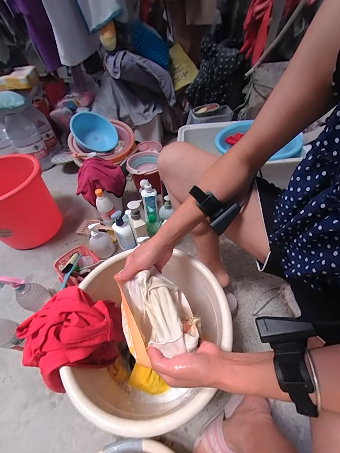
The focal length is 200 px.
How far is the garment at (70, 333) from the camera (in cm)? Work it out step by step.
Opposite edges: (32, 367), (111, 301)
Real size ~ 21.8 cm
Size in the image = sqrt((111 - 32)**2 + (367 - 301)**2) = 103 px
Depth = focal length * real size / size in the image = 200 * 21.8 / 103 = 42.3 cm
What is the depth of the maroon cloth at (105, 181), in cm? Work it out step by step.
Opposite edges: (77, 181), (126, 181)
Real size ~ 21.2 cm
Size in the image = 126 - 77 = 49 px
Depth = focal length * real size / size in the image = 200 * 21.2 / 49 = 86.5 cm
